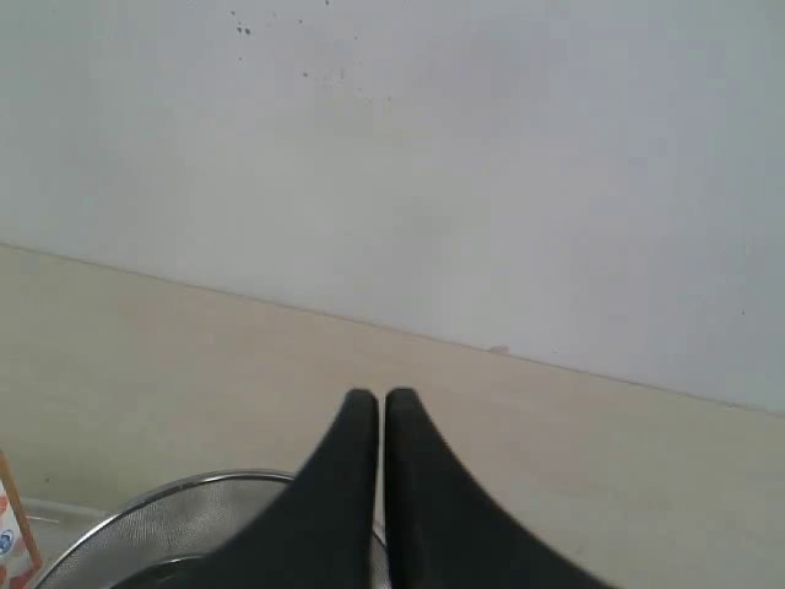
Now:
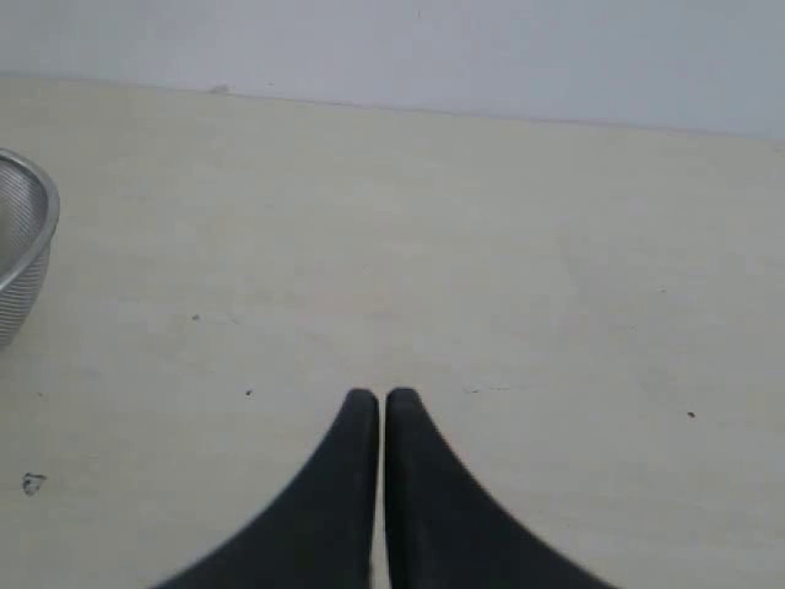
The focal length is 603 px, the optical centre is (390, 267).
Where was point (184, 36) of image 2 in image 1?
[487, 311]
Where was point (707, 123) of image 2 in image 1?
out of view
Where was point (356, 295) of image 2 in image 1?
out of view
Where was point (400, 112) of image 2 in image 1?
[716, 407]
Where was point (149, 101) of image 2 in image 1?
[445, 368]
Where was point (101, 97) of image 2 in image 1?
[401, 359]
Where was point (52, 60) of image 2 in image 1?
[360, 317]
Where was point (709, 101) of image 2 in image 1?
out of view
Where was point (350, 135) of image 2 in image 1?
[666, 443]
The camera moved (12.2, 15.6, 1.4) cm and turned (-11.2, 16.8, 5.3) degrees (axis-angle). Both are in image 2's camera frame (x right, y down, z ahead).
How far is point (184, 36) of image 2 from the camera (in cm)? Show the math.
Same point in image 1: (487, 311)
Lens distortion: small
With the camera's turn undone = (487, 311) rotated by (11.2, -16.8, -5.3) degrees = (307, 191)
Shift in y = 191 - 36 = 155 px
Pixels from centre = 191 - 267 = -76 px
Depth = (focal length * move down - pixels from centre * move ahead) / shift = (603 * 15.6 - (-76) * 1.4) / 155 = (9406.8 - (-106.4)) / 155 = 9513.2 / 155 = 61.4 cm
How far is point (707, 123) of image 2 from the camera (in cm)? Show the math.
Same point in image 1: out of view, so can't triangulate
Depth by eye ≈ 63.5 cm
